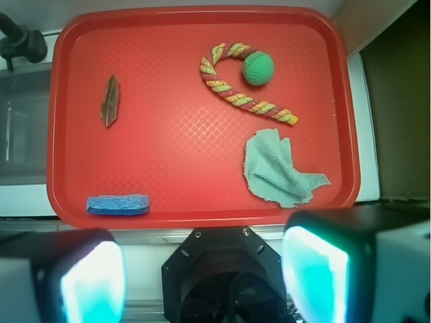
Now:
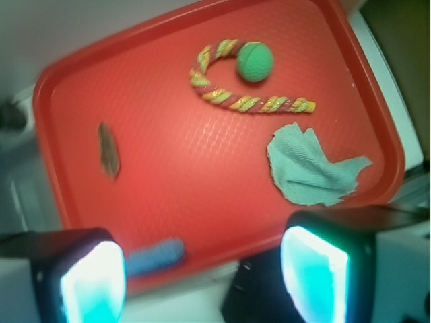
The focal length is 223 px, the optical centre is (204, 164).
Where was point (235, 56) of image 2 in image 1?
[243, 59]
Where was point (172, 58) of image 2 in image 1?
[191, 44]
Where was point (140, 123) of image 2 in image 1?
[146, 87]
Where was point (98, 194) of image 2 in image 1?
[89, 135]
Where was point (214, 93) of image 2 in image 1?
[216, 83]
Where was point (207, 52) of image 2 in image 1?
[221, 48]
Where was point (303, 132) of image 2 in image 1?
[280, 139]
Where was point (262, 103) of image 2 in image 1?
[254, 104]
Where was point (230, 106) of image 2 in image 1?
[226, 98]
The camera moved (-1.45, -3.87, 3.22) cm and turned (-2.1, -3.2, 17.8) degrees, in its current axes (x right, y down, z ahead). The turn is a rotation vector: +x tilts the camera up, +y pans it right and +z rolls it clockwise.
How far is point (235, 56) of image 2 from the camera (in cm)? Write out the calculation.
In image 1: (243, 59)
Lens distortion: small
Corrected for the turn = (243, 59) rotated by (2.1, 3.2, -17.8) degrees = (220, 39)
Parallax in y = 39 - 56 = -17 px
Pixels from centre = 39 - 164 = -125 px
Depth = (focal length * move down - pixels from centre * move ahead) / parallax = (223 * (-3.87) - (-125) * 3.22) / (-17) = (-863.01 - (-402.5)) / (-17) = -460.51 / (-17) = 27.1 cm
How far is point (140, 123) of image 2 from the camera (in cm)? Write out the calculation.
In image 1: (146, 87)
Lens distortion: small
Corrected for the turn = (146, 87) rotated by (2.1, 3.2, -17.8) degrees = (137, 99)
Parallax in y = 99 - 123 = -24 px
Pixels from centre = 99 - 164 = -65 px
Depth = (focal length * move down - pixels from centre * move ahead) / parallax = (223 * (-3.87) - (-65) * 3.22) / (-24) = (-863.01 - (-209.3)) / (-24) = -653.71 / (-24) = 27.2 cm
